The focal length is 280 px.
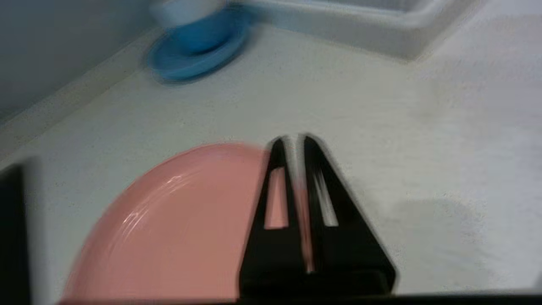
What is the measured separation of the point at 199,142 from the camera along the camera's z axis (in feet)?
1.070

